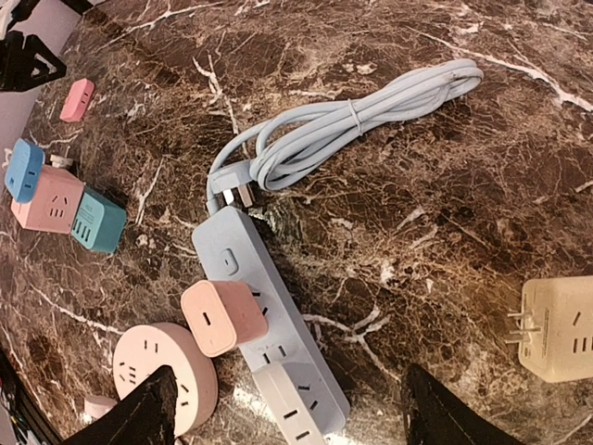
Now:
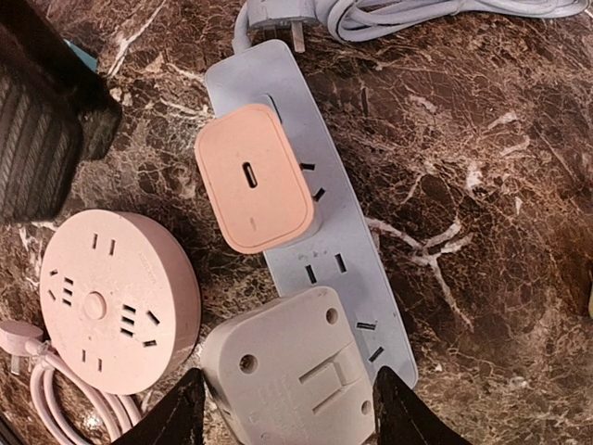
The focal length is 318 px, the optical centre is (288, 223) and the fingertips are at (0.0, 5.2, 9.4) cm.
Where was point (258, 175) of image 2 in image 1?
[210, 319]
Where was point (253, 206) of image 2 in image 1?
[210, 334]
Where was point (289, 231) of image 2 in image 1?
[227, 345]
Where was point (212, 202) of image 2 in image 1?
[193, 332]
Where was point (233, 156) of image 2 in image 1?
[198, 309]
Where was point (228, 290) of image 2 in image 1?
[232, 368]
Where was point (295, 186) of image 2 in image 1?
[226, 324]
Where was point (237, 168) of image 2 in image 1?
[200, 315]
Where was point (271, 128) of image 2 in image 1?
[212, 294]
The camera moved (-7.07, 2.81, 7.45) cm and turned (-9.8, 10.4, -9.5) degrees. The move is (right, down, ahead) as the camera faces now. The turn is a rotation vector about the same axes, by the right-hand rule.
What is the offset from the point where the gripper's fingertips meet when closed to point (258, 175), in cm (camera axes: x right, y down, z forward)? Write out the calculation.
In image 1: (210, 319)
Lens distortion: small
With the camera's turn undone = (210, 319) rotated by (9.8, -10.4, 9.5) degrees = (138, 247)
Parallax in x = 138 − 258 = -120 px
Pixels from centre = 138 − 288 = -150 px
Depth = (focal length × move right − pixels from centre × move ahead) ÷ parallax = (318 × (-7.07) − (-150) × 7.45) ÷ (-120) = (-2248.26 − (-1117.5)) ÷ (-120) = -1130.76 ÷ (-120) = 9.4 cm
Right of the camera = (x − centre x) × depth ÷ focal length = (258 − 288) × 9.4 ÷ 318 = -0.9 cm
Down from the camera = (y − centre y) × depth ÷ focal length = (175 − 223) × 9.4 ÷ 318 = -1.4 cm
From the fingertips = (right, down, depth) − fingertips = (-0.9, -1.4, 9.4) − (0.0, 5.2, 9.4) = (-0.9, -6.6, 0.0) cm
Between the fingers? no
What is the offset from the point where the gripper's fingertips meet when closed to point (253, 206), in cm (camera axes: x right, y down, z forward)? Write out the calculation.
In image 1: (210, 334)
Lens distortion: too large to triangulate
Depth ≈ 8.8 cm
Right of the camera = (x − centre x) × depth ÷ focal length = (253 − 288) × 8.8 ÷ 318 = -1.0 cm
Down from the camera = (y − centre y) × depth ÷ focal length = (206 − 223) × 8.8 ÷ 318 = -0.5 cm
From the fingertips = (right, down, depth) − fingertips = (-1.0, -0.5, 8.8) − (0.0, 5.2, 9.4) = (-1.0, -5.7, -0.6) cm
Between the fingers? no
